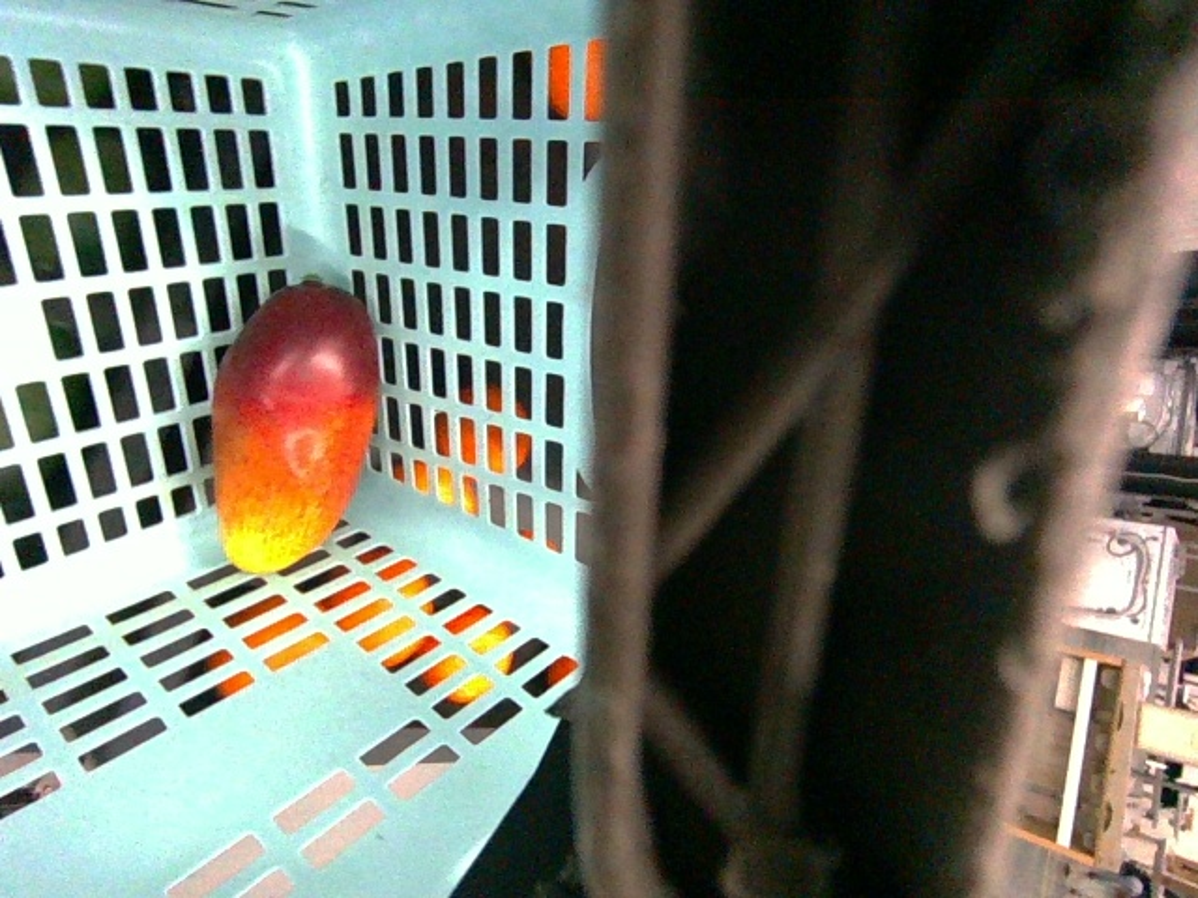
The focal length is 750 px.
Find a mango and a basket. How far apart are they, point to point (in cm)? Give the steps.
Mango: pixel (292, 429), depth ≈ 27.8 cm
Basket: pixel (111, 283), depth ≈ 25.3 cm
Offset in the image plane ≈ 7.2 cm
Depth offset = 27.8 - 25.3 = 2.5 cm
Total distance = √(offset in the image plane² + depth offset²) = √(7.2² + 2.5²) = 7.6 cm
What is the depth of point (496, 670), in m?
0.26
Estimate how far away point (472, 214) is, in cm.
26.6
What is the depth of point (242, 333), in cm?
27.9
